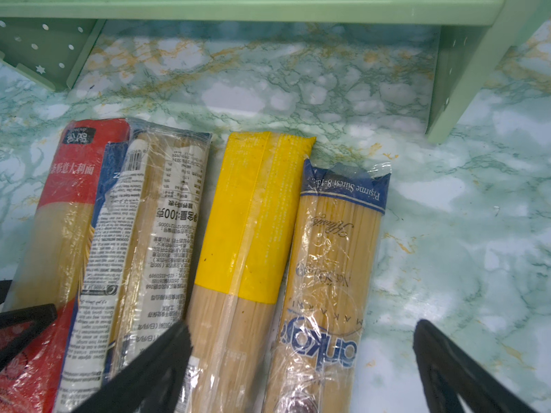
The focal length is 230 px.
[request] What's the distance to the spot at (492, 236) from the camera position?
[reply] 0.168 m
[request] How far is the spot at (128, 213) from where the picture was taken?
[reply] 0.205 m
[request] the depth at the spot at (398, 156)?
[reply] 0.205 m
